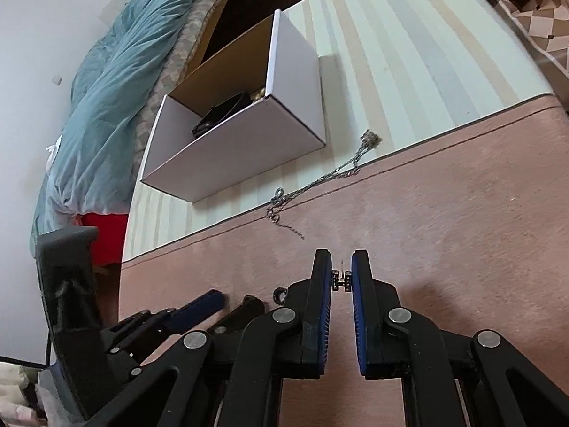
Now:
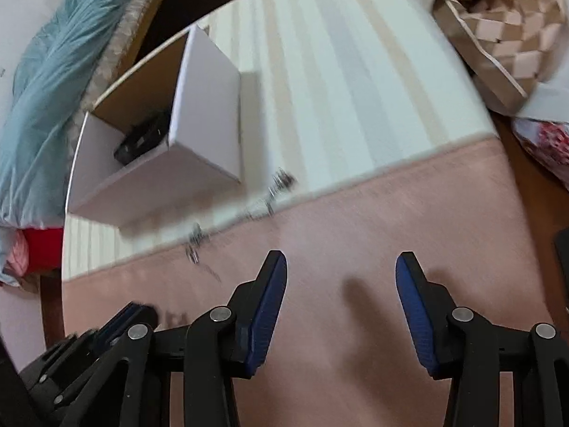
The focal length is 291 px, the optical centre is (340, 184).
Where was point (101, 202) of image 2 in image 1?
[181, 167]
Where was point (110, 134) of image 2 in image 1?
[187, 115]
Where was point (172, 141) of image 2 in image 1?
[268, 93]
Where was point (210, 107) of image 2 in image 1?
[298, 77]
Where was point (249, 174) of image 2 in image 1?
[334, 139]
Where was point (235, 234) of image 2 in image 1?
[321, 193]
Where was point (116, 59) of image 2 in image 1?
[182, 63]
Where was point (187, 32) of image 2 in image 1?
[265, 18]
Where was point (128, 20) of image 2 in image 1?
[192, 28]
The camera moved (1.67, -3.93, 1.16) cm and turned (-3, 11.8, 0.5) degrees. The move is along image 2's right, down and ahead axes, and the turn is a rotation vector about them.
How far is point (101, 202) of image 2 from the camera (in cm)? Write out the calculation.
In image 1: (181, 167)
Lens distortion: too large to triangulate
Depth by eye ≈ 18.0 cm
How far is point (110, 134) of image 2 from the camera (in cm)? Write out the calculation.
In image 1: (187, 115)
Lens distortion: too large to triangulate
Depth by eye ≈ 25.2 cm
